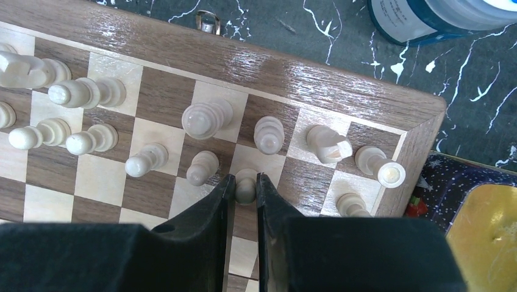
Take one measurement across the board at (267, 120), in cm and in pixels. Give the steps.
Actual span ≈ 24.8 cm
Endpoints: (14, 109), (437, 129)
Span in the image = √((437 − 14)² + (129 − 109)²) = 423 px
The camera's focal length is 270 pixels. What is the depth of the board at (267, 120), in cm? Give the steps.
Depth = focal length × actual span ÷ span in the image = 270 × 24.8 ÷ 423 = 15.8 cm
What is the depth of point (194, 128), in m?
0.107
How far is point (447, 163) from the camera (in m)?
0.151
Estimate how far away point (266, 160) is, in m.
0.158
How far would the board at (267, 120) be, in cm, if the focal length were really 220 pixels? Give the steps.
Depth = focal length × actual span ÷ span in the image = 220 × 24.8 ÷ 423 = 12.9 cm
